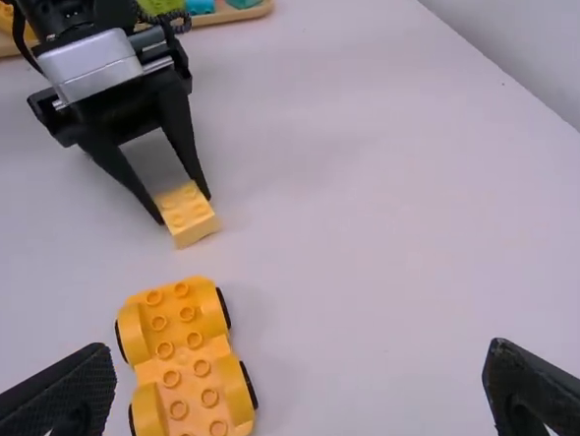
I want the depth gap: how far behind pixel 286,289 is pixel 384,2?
25.2cm
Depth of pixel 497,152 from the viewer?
35.7cm
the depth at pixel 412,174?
33.0cm
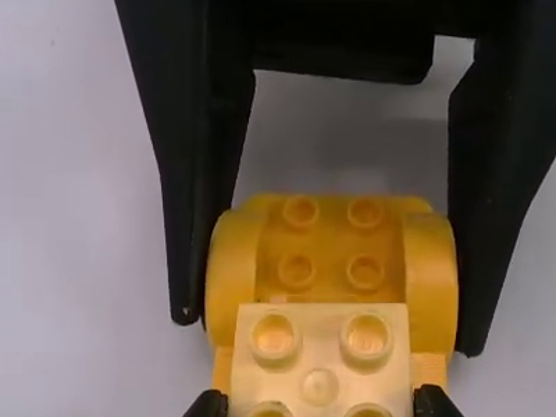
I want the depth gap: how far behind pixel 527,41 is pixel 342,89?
9.4cm
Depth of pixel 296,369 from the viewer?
9.5cm
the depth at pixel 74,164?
18.3cm
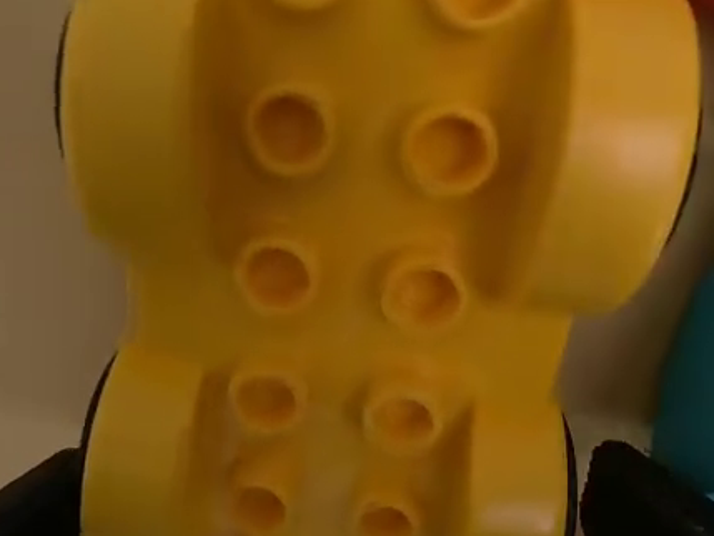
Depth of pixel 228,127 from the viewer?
6.7cm
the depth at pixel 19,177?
9.5cm
